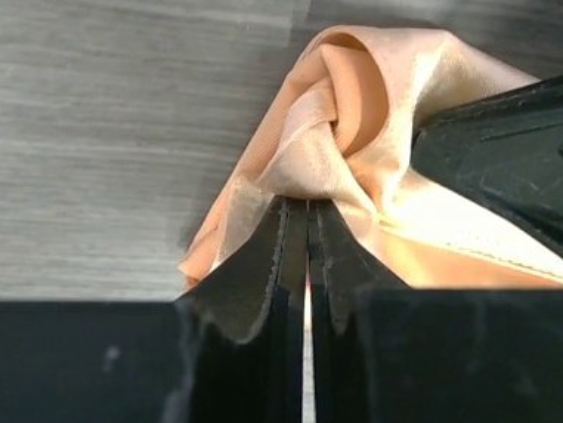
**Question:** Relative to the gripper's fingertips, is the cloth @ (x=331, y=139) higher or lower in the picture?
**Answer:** higher

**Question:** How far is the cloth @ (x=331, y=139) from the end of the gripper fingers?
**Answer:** 2.5 centimetres

